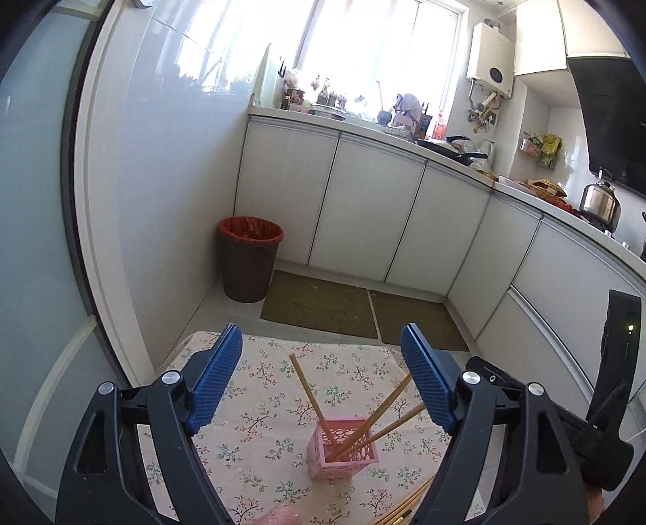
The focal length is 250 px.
<question>What is the longest dimension of the dark bin?</question>
<answer>37.3 centimeters</answer>
<question>nearer the camera? the dark bin or the wooden chopstick at (x=317, y=407)</question>
<answer>the wooden chopstick</answer>
<question>Checking: how far is the pink lattice holder from my camera right now?</question>
<answer>23.5 centimeters</answer>
